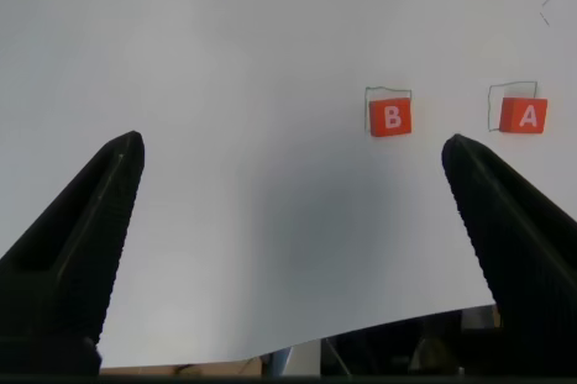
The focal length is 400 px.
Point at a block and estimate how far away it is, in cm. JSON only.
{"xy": [523, 111], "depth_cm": 32.9}
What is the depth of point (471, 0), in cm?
32.6
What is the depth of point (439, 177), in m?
0.35
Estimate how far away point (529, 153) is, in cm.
35.0
